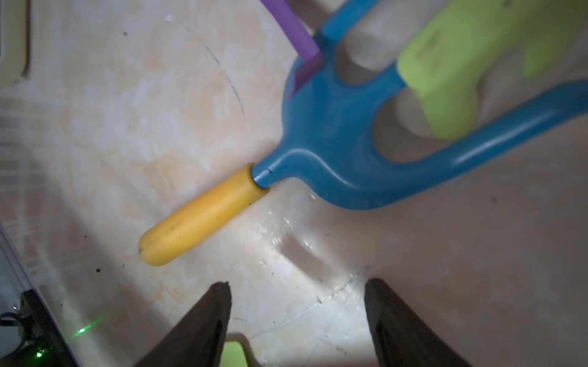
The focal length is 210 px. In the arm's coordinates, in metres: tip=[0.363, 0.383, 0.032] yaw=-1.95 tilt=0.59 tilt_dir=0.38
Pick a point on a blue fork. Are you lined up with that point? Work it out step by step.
Blue fork: at (327, 136)
Going straight down, the gripper lands at: (314, 275)
Gap right in the picture ~ 0.014 m
Gap up in the picture ~ 0.068 m
Picture right, in the arm's axes = (cos(yaw), sin(yaw)) = (cos(-1.95), sin(-1.95)) = (-0.370, -0.929)
Picture up, in the arm's axes = (-sin(yaw), cos(yaw)) = (0.929, -0.370)
Move = gap right * picture right + gap up * picture up = 0.014 * (-0.370, -0.929) + 0.068 * (0.929, -0.370) = (0.058, -0.038) m
Goal = tip + move = (0.363, 0.383) + (0.058, -0.038) = (0.421, 0.345) m
Distance to move = sqrt(0.058**2 + (-0.038)**2) = 0.069 m
Lined up (within 0.02 m)? 0.069 >= 0.02, so no
